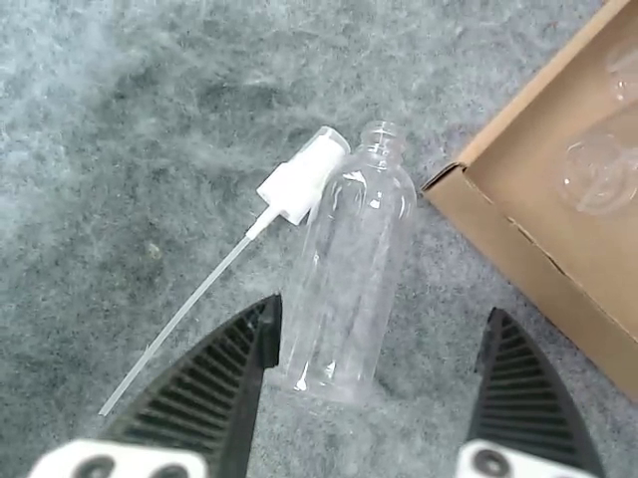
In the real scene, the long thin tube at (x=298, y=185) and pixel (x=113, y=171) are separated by 0.087 m, point to point.
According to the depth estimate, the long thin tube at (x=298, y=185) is 0.196 m from the camera.
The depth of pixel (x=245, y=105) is 0.211 m.
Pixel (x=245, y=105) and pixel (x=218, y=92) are 0.014 m apart.
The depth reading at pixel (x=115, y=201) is 0.206 m.
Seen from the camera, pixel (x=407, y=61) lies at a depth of 0.216 m.
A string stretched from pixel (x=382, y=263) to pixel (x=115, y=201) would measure 0.125 m.
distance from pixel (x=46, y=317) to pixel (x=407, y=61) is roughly 0.203 m
